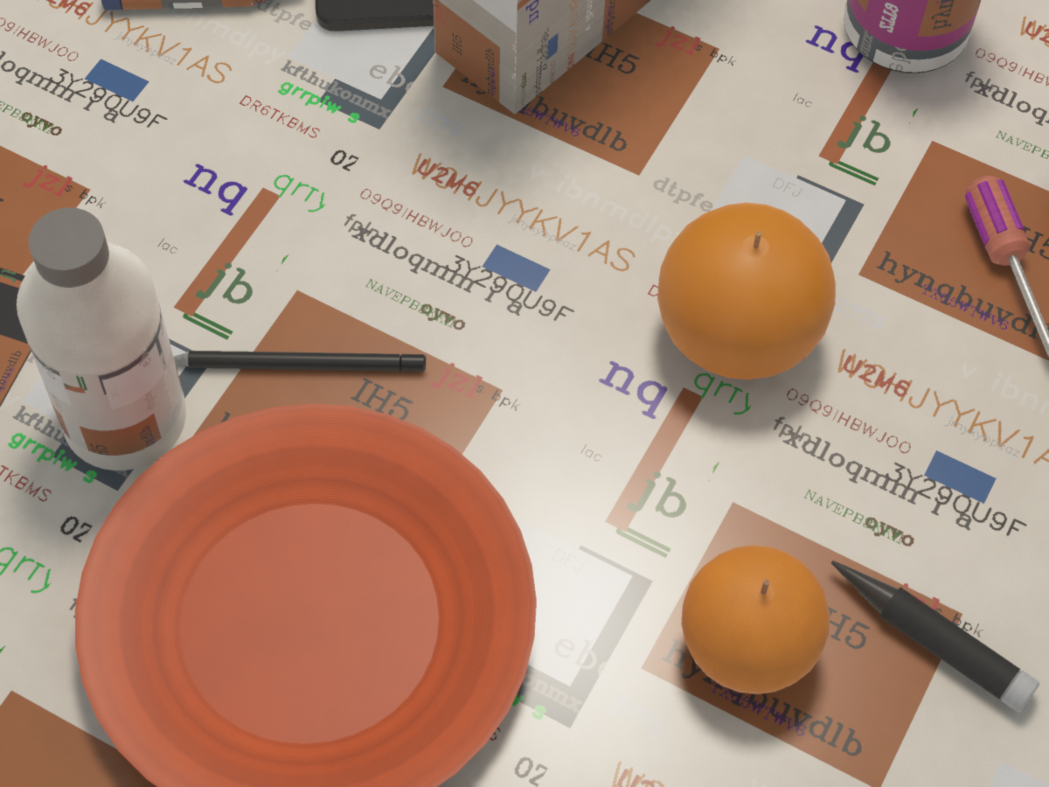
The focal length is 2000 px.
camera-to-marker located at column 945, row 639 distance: 86.4 centimetres.
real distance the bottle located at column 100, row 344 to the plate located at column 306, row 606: 14.9 centimetres.
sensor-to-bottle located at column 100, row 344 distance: 82.2 centimetres.
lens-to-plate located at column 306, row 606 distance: 87.8 centimetres.
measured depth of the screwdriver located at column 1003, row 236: 96.2 centimetres.
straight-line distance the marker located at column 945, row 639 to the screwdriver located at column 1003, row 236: 21.2 centimetres.
